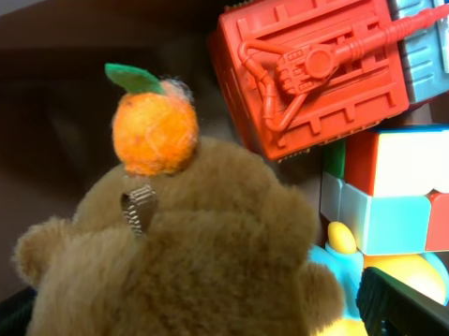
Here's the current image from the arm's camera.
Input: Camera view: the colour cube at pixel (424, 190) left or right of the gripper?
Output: right
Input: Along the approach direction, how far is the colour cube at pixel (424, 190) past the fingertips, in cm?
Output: 3.3 centimeters
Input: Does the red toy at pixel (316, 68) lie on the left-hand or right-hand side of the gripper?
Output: right
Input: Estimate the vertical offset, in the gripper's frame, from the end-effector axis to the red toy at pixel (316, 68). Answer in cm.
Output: up 6.0 centimeters
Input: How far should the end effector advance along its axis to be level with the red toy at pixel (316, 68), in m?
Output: 0.024 meters
